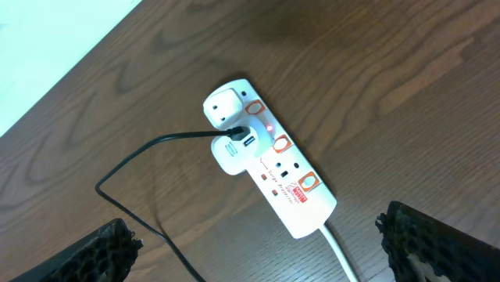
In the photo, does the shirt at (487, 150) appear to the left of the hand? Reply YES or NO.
I'd need a view that shows the shirt, and this one doesn't.

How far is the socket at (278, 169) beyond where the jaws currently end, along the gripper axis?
about 18.5 cm

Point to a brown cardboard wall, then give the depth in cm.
I don't see a brown cardboard wall.

